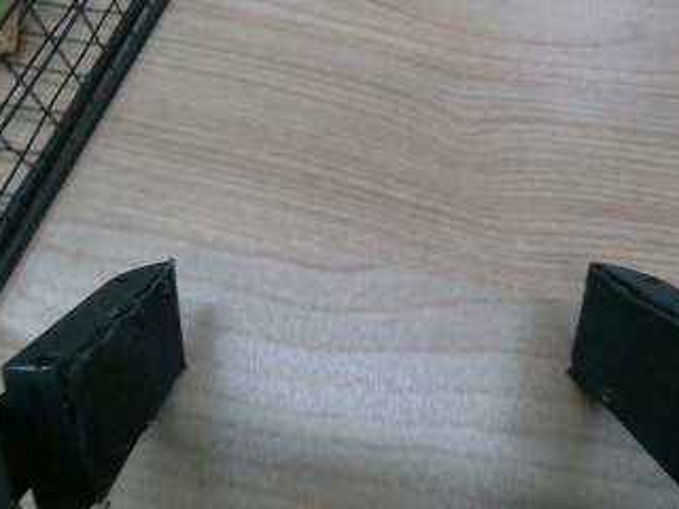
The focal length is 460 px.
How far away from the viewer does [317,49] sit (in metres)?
0.135

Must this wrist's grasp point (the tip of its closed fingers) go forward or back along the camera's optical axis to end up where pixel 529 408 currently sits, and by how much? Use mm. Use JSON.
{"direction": "back", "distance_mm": 18}

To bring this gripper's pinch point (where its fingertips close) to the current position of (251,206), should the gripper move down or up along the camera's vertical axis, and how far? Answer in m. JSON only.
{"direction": "up", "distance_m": 0.018}

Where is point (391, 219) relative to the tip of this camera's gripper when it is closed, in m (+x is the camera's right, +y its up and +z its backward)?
(0.004, 0.015, 0.001)

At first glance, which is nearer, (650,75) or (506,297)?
(506,297)

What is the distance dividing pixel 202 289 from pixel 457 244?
0.060 meters

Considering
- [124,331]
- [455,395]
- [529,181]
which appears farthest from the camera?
[529,181]

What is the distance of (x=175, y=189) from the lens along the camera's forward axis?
0.116 m

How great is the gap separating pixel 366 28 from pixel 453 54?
0.027m

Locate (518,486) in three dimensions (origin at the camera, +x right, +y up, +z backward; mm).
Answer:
(35, -45, -88)

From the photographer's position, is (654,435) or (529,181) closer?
(654,435)

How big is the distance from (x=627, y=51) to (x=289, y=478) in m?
0.147

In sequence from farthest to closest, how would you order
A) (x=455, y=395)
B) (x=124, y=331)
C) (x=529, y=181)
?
(x=529, y=181), (x=455, y=395), (x=124, y=331)

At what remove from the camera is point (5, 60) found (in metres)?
0.123

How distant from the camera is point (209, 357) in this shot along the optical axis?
99mm

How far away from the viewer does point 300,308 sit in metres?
0.103

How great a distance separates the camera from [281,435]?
92 millimetres

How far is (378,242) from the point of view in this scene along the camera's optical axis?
10.9cm

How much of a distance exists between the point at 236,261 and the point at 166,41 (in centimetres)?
7.6

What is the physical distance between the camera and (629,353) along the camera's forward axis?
7.2 cm

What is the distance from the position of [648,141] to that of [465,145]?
0.049 m

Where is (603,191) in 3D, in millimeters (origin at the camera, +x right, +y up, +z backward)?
(66, 16, -115)

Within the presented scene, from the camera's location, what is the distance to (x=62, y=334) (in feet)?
0.199

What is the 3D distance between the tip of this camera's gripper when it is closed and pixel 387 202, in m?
0.019

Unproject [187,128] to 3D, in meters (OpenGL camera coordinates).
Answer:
(-0.041, 0.034, -0.123)

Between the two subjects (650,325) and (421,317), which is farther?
(421,317)

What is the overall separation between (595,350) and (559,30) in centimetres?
10.4
